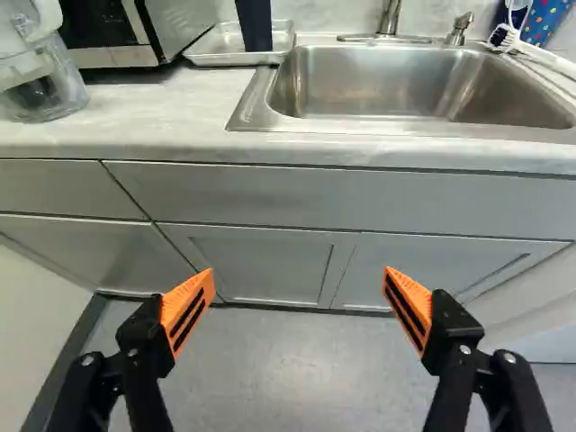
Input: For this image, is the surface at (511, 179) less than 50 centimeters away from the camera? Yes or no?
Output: yes
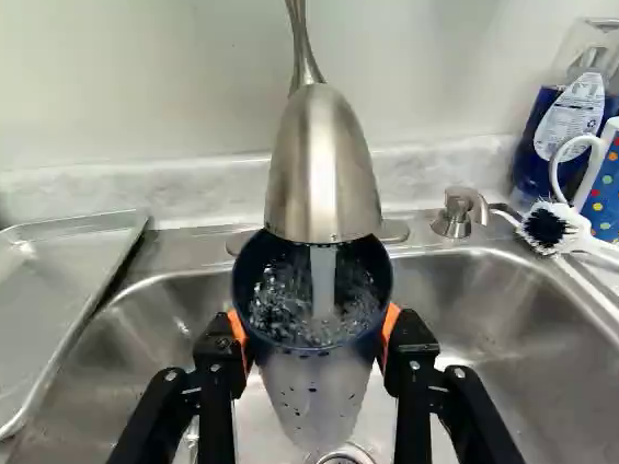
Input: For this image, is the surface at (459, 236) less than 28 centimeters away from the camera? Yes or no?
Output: no
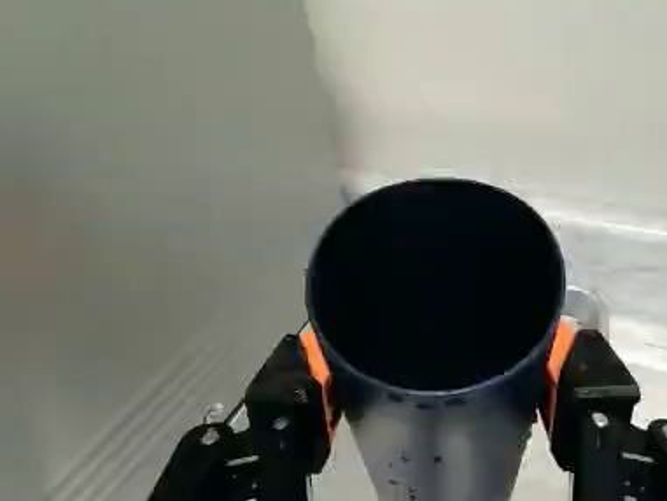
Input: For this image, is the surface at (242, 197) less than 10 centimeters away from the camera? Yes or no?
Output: no
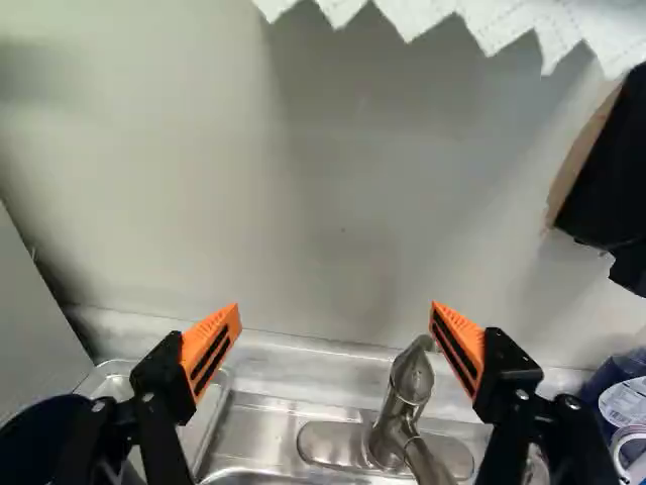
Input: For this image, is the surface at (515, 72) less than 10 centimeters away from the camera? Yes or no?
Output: no
